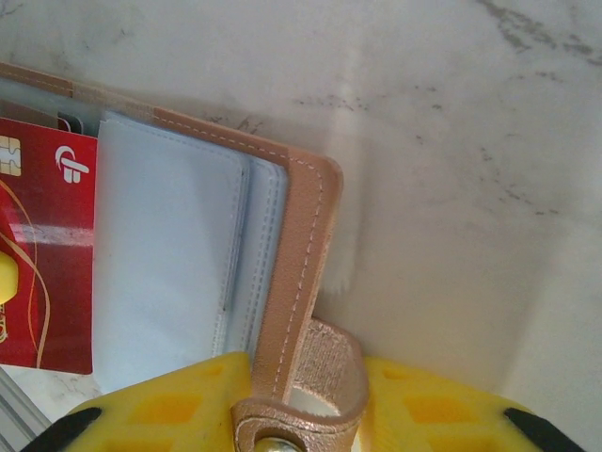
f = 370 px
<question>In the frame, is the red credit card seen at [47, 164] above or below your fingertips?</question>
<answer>The red credit card seen at [47, 164] appears above the fingertips in the frame.</answer>
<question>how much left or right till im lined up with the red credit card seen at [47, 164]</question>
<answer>It's 7.7 cm to the left.</answer>
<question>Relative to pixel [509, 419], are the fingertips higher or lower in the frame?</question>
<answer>In the frame, the fingertips appear higher than pixel [509, 419].</answer>
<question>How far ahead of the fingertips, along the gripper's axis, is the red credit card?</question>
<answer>3.7 cm along the approach axis.</answer>
